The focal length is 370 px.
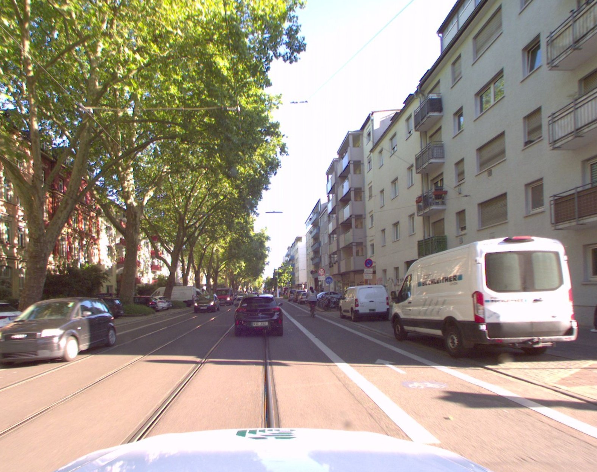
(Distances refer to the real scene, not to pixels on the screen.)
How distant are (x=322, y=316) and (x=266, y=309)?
11.1m

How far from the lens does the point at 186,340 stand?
1101cm

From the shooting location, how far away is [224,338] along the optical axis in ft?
37.9

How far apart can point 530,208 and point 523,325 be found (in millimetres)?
10136

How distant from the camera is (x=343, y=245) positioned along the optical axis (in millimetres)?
42388

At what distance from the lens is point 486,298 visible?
7.68m

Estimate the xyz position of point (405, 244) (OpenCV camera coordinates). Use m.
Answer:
(7.72, 0.78, 28.08)

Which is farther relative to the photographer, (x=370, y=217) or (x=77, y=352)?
(x=370, y=217)

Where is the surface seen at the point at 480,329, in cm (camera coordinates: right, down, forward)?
(361, 189, 754)

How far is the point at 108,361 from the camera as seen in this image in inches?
304

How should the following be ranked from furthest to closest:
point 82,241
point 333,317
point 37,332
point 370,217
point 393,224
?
point 82,241 > point 370,217 > point 393,224 > point 333,317 > point 37,332

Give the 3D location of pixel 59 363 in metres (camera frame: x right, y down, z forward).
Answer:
(-5.42, 2.83, 7.47)

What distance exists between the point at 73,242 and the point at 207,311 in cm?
2222

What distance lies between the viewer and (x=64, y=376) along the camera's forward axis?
6.26 m

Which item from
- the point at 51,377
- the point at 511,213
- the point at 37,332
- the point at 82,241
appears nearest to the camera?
the point at 51,377

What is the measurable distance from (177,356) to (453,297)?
651 centimetres

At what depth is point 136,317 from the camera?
24.2 metres

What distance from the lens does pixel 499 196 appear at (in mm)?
18097

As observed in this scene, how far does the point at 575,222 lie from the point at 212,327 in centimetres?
1339

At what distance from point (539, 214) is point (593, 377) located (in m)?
10.5

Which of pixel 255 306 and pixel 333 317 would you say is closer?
pixel 255 306

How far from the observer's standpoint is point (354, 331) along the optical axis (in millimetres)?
13755

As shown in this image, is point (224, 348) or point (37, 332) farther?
point (224, 348)
